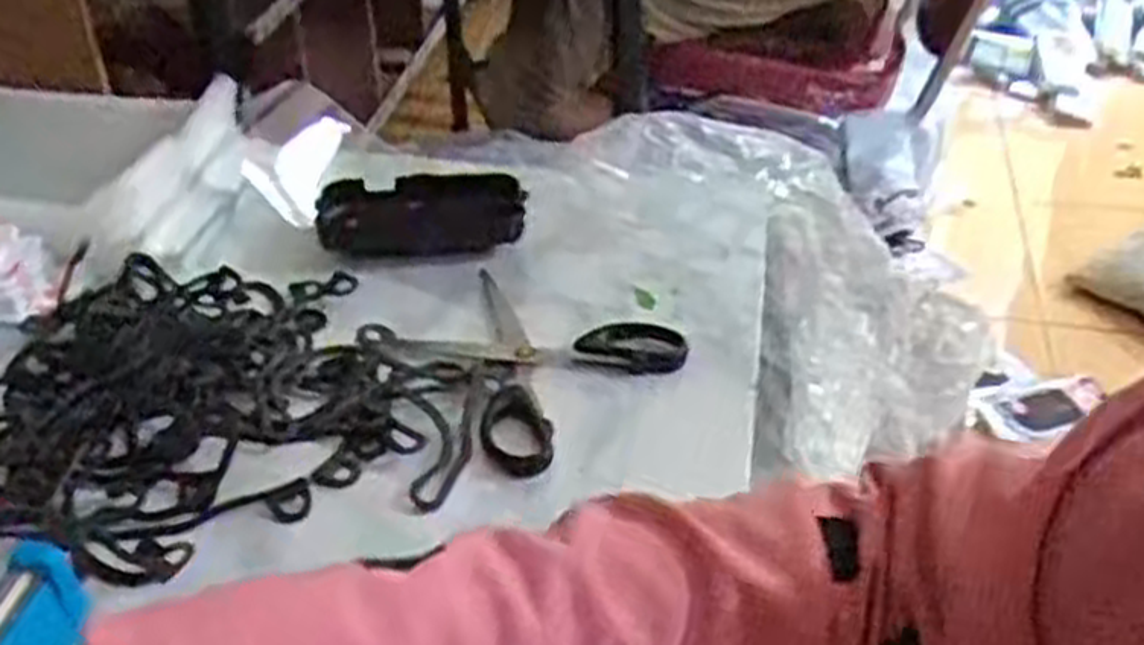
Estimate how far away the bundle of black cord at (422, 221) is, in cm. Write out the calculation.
Opposite edges: (315, 218), (524, 212)
True span ~ 11.4 cm
Apparent span = sqrt((524 - 315)**2 + (218 - 212)**2) = 209 px
Focal length ~ 1170 px
Distance = focal length * true span / apparent span = 1170 * 11.4 / 209 = 63.8 cm
